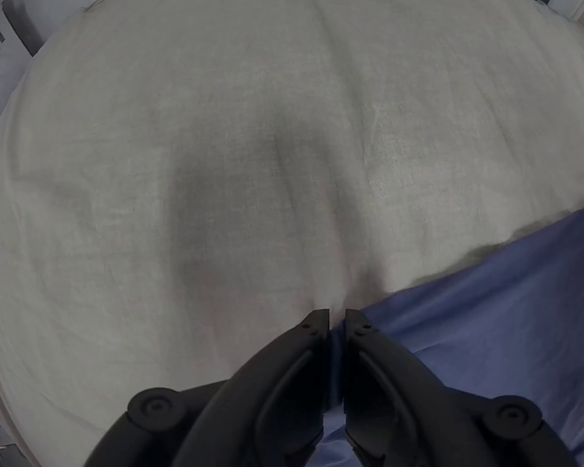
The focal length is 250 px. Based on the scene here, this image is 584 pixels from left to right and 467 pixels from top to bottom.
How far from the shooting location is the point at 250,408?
0.05 m

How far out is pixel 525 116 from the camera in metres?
0.14

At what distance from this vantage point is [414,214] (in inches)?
5.14

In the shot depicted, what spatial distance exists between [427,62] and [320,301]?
212 millimetres

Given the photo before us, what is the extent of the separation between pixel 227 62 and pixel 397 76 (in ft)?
0.47

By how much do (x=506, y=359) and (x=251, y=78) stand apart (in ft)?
0.86

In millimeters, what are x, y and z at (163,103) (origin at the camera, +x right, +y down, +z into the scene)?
(-111, -101, 168)

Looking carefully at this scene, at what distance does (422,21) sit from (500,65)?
101mm

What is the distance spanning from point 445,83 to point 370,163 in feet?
0.37

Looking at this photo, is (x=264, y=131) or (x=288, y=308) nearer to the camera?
(x=288, y=308)

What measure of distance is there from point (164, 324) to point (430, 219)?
17.1 cm

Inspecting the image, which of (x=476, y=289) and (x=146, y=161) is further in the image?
(x=146, y=161)

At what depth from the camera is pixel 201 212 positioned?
14.4 centimetres

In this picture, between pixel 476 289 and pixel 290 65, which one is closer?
pixel 476 289

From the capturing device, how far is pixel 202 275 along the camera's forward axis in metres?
0.14

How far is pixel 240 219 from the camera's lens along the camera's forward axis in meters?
0.14

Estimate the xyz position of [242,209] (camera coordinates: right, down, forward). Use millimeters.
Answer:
(-29, -13, 141)

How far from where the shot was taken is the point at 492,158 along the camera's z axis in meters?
0.13

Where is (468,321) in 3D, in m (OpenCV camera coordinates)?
(0.094, 0.052, 0.106)

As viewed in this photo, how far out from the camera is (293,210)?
0.453 feet

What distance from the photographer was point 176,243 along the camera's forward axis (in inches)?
5.58

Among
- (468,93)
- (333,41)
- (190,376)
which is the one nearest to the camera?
(190,376)

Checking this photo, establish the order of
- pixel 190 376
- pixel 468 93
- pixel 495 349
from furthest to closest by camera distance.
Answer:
pixel 468 93, pixel 190 376, pixel 495 349
